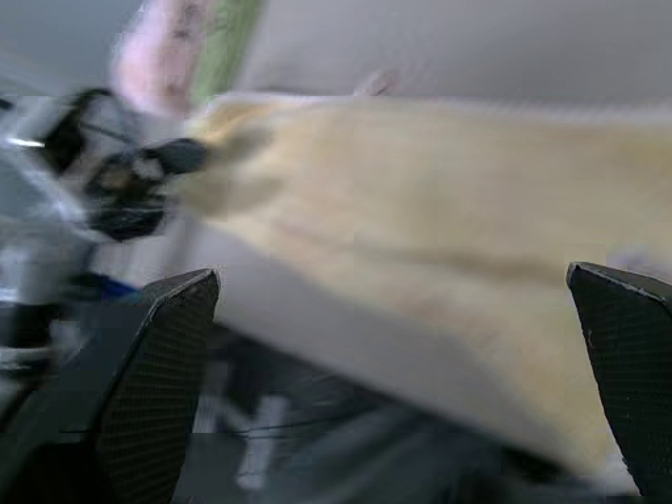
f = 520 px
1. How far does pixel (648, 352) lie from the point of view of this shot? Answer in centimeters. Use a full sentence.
The distance between the camera and pixel (648, 352) comes out to 7.6 centimeters.
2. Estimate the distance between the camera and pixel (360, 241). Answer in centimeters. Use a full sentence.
The range from the camera to pixel (360, 241) is 28.8 centimeters.
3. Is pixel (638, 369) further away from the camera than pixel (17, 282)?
No.
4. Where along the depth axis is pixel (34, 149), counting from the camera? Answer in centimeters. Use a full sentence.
Measured from the camera, pixel (34, 149) is 33.4 centimeters away.
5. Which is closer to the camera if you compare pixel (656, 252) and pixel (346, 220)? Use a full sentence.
Checking pixel (656, 252) against pixel (346, 220), the one with less depth is pixel (656, 252).
